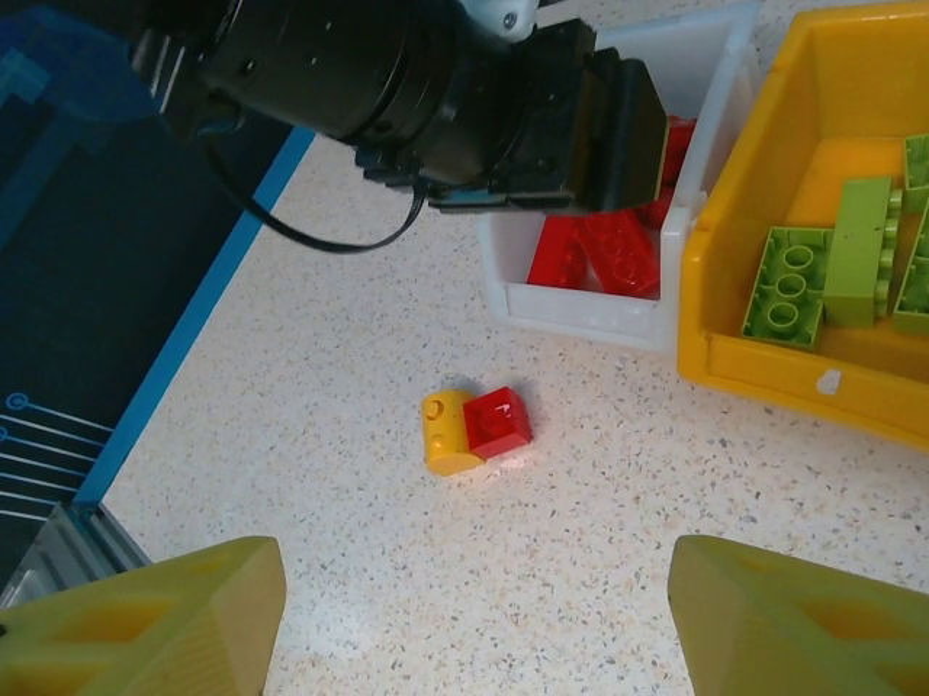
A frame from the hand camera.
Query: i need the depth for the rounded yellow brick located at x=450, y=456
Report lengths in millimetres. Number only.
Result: 335
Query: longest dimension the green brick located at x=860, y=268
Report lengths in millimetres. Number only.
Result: 70
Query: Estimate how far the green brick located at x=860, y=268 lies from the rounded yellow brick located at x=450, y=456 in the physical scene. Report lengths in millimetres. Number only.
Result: 226
